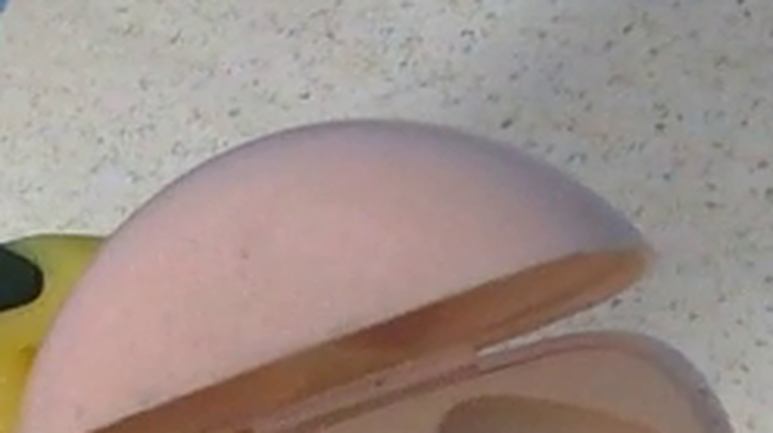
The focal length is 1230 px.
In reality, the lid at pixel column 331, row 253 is 0.018 m wide.
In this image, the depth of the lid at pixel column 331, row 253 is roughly 0.076 m.
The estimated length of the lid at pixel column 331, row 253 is 0.038 m.
